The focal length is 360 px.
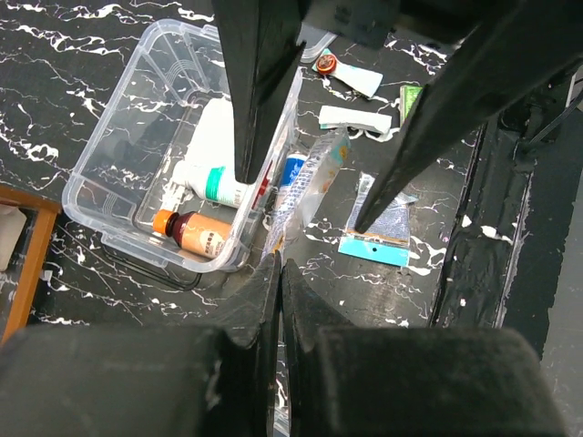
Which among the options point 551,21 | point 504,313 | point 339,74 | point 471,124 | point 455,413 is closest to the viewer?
point 455,413

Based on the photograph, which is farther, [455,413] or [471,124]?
[471,124]

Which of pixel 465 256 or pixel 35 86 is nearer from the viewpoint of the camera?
pixel 465 256

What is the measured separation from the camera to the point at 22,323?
402 millimetres

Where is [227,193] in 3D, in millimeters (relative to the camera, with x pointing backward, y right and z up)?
(-394, -63, 30)

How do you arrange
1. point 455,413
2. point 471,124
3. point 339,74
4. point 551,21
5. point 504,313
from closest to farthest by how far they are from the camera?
point 455,413 < point 551,21 < point 471,124 < point 504,313 < point 339,74

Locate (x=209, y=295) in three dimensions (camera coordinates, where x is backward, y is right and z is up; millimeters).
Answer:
(-418, -89, -87)

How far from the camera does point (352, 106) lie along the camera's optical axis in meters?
0.450

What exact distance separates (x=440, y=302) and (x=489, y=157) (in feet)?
0.611

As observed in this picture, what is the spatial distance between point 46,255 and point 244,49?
0.435 metres

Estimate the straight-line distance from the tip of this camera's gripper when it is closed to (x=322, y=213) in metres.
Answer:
0.285

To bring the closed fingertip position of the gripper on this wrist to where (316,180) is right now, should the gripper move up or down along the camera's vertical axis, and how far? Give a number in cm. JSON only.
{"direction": "up", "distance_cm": 3.7}

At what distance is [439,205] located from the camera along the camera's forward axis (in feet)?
1.390

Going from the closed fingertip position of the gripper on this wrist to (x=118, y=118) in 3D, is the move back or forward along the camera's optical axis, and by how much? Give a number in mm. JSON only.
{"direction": "forward", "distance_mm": 195}

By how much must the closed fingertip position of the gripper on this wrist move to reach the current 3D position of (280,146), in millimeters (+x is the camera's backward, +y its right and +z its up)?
(-212, -3, 95)

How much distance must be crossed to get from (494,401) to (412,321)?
0.406m

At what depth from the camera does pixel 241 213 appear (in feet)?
1.018

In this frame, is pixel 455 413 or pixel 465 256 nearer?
pixel 455 413

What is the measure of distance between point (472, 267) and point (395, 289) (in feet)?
0.305

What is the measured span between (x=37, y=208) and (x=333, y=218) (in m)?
0.357

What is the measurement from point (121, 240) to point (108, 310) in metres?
0.155

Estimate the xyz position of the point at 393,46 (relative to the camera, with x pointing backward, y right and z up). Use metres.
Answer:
(-0.461, 0.142, 0.227)

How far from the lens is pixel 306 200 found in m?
0.155

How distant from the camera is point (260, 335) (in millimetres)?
71

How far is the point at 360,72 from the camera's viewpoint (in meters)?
0.445

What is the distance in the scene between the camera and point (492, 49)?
9.1cm

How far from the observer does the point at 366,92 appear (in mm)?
443
